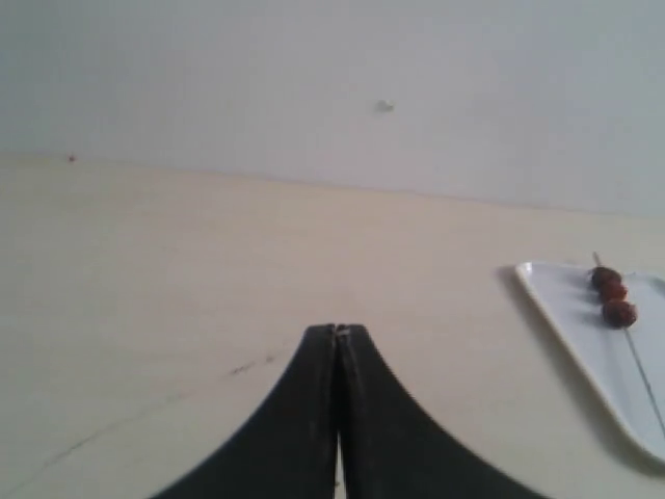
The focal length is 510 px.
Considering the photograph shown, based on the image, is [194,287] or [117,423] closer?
[117,423]

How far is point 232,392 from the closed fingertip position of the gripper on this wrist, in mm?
263

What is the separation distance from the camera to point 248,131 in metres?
0.663

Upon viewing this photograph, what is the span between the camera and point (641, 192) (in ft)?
2.477

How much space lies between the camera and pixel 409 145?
69.0cm

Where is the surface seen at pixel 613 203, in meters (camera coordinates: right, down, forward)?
(0.417, -0.034, 0.761)

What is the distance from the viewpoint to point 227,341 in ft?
1.321

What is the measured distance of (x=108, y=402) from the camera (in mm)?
337

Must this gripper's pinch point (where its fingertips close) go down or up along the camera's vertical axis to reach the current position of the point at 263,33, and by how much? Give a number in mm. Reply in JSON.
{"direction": "up", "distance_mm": 259}

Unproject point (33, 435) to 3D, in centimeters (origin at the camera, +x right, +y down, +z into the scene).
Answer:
(-17.8, 12.5, 30.9)

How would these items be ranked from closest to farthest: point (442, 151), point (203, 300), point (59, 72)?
point (203, 300), point (59, 72), point (442, 151)

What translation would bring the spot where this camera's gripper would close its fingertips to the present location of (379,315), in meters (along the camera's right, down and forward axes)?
(0.043, 0.048, 0.341)

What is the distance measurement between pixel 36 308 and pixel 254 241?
0.208m

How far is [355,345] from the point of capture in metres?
0.103

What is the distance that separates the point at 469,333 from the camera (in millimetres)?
457

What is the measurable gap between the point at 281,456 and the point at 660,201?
85.7 cm

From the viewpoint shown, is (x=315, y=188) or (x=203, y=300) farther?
(x=315, y=188)

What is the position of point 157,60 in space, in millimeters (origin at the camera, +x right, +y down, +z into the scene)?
(-206, -197, 613)

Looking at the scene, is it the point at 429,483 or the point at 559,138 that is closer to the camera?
the point at 429,483

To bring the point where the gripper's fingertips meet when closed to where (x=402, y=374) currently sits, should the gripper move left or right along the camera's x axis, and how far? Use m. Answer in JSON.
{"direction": "right", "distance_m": 0.054}

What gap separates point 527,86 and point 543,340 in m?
0.351

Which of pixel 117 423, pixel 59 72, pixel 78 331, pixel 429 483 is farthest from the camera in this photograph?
pixel 59 72

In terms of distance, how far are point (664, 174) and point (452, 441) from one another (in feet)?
2.695

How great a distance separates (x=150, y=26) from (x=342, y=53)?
225 millimetres

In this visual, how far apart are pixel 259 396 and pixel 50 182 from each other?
0.394 metres

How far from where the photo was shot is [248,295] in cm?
45.8

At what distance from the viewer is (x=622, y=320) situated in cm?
48.9
